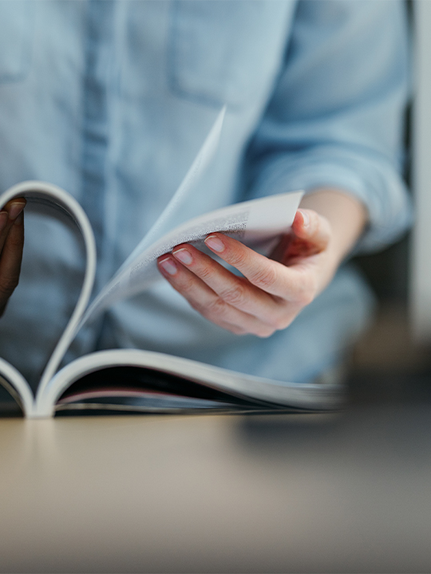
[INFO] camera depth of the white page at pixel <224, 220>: 426 millimetres.
